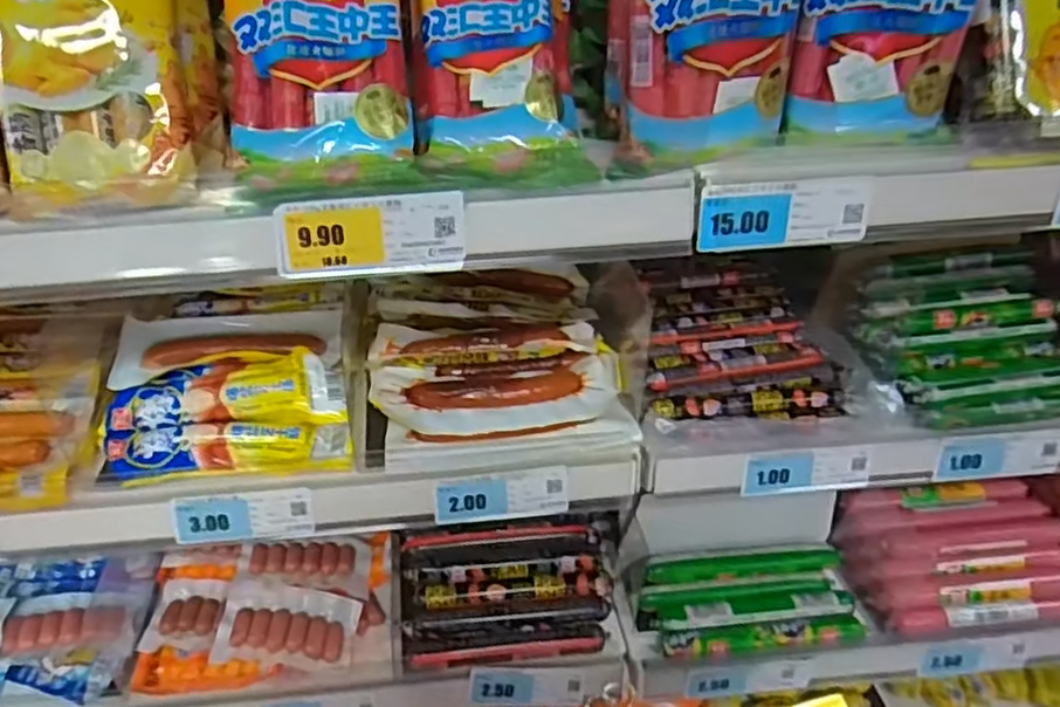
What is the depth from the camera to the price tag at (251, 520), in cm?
53.4
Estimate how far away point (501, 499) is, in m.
0.542
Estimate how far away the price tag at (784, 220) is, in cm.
41.6
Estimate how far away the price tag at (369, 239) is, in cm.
40.2
